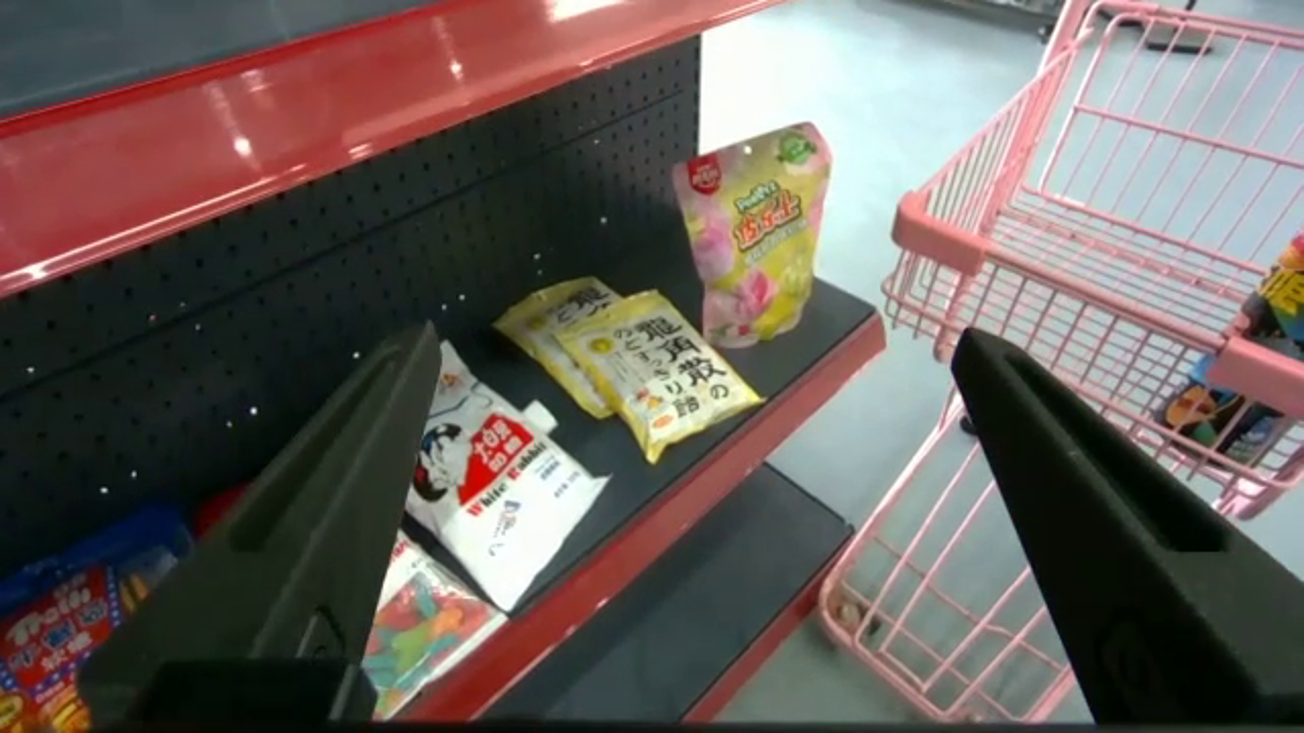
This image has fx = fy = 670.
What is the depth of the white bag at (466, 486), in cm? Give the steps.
Physical span ≈ 11.9 cm
Opposite edges: (429, 530), (527, 418)
Span in pixels = √((527 − 429)² + (530 − 418)²) = 149 px
Depth = focal length × physical span ÷ span in pixels = 670 × 11.9 ÷ 149 = 53.5 cm
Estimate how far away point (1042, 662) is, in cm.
86.8
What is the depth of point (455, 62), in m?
0.242
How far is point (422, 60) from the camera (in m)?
0.235
